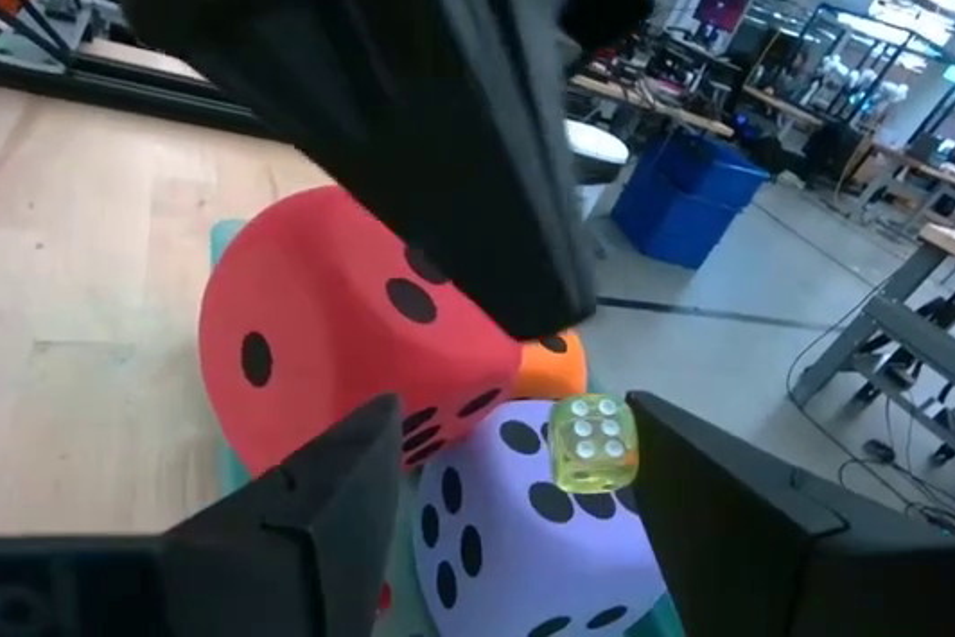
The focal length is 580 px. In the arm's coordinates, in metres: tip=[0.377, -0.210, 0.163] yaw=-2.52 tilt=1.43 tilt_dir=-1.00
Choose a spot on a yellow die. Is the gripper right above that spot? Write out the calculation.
Yellow die: at (595, 442)
Where the gripper would land: (512, 419)
Gap right in the picture ≈ 0.014 m
Gap up in the picture ≈ -0.004 m
Picture right, in the arm's axes = (cos(yaw), sin(yaw)) = (cos(-2.52), sin(-2.52)) = (-0.813, -0.582)
Picture up, in the arm's axes = (-sin(yaw), cos(yaw)) = (0.582, -0.813)
Move = gap right × picture right + gap up × picture up = 0.014 × (-0.813, -0.582) + (-0.004) × (0.582, -0.813) = (-0.014, -0.005) m
New position = tip + move = (0.377, -0.210) + (-0.014, -0.005) = (0.363, -0.215) m
Length of the move = √((-0.014)² + (-0.005)²) = 0.015 m
Lined up (within 0.02 m)? 0.015 < 0.02, so yes
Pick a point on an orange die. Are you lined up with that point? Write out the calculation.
Orange die: at (551, 366)
Where the gripper would land: (512, 419)
Gap right in the picture ≈ 0.061 m
Gap up in the picture ≈ 0.146 m
Picture right, in the arm's axes = (cos(yaw), sin(yaw)) = (cos(-2.52), sin(-2.52)) = (-0.813, -0.582)
Picture up, in the arm's axes = (-sin(yaw), cos(yaw)) = (0.582, -0.813)
Move = gap right × picture right + gap up × picture up = 0.061 × (-0.813, -0.582) + 0.146 × (0.582, -0.813) = (0.035, -0.154) m
New position = tip + move = (0.377, -0.210) + (0.035, -0.154) = (0.412, -0.364) m
Length of the move = √(0.035² + (-0.154)²) = 0.158 m
Lined up (within 0.02 m)? 0.158 ≥ 0.02, so no
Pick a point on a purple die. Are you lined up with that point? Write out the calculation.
Purple die: at (498, 519)
Where the gripper would land: (512, 419)
Gap right in the picture ≈ 0.034 m (measured in the arm's xy plane; from this camera angle, the point appears left of the landing spot)
Gap up in the picture ≈ 0.057 m (measured in the arm's xy plane; from this camera angle, the point appears below the landing spot)
Picture right, in the arm's axes = (cos(yaw), sin(yaw)) = (cos(-2.52), sin(-2.52)) = (-0.813, -0.582)
Picture up, in the arm's axes = (-sin(yaw), cos(yaw)) = (0.582, -0.813)
Move = gap right × picture right + gap up × picture up = 0.034 × (-0.813, -0.582) + 0.057 × (0.582, -0.813) = (0.006, -0.066) m
New position = tip + move = (0.377, -0.210) + (0.006, -0.066) = (0.383, -0.276) m
Length of the move = √(0.006² + (-0.066)²) = 0.066 m
Lined up (within 0.02 m)? 0.066 ≥ 0.02, so no
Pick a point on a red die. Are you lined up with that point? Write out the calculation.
Red die: at (336, 352)
Where the gripper would land: (512, 419)
Gap right in the picture ≈ -0.036 m
Gap up in the picture ≈ 0.046 m
Picture right, in the arm's axes = (cos(yaw), sin(yaw)) = (cos(-2.52), sin(-2.52)) = (-0.813, -0.582)
Picture up, in the arm's axes = (-sin(yaw), cos(yaw)) = (0.582, -0.813)
Move = gap right × picture right + gap up × picture up = -0.036 × (-0.813, -0.582) + 0.046 × (0.582, -0.813) = (0.056, -0.016) m
New position = tip + move = (0.377, -0.210) + (0.056, -0.016) = (0.433, -0.226) m
Length of the move = √(0.056² + (-0.016)²) = 0.058 m
Lined up (within 0.02 m)? 0.058 ≥ 0.02, so no
